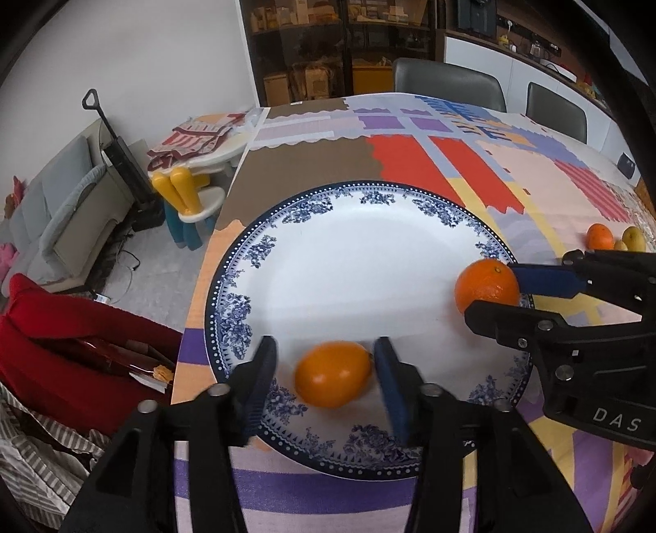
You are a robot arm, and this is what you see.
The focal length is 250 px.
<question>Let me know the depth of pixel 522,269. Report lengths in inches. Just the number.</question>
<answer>4.5</answer>
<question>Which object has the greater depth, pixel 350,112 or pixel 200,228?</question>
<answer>pixel 200,228</answer>
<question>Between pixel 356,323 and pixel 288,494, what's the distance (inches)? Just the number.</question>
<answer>4.2</answer>
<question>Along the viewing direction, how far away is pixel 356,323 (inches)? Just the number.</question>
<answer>5.8</answer>
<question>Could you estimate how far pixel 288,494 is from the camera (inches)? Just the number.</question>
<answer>3.7</answer>
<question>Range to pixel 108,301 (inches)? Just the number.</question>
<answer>43.2</answer>
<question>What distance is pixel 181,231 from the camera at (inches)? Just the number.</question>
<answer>46.8</answer>
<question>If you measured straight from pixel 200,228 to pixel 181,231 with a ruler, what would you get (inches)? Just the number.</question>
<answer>5.2</answer>
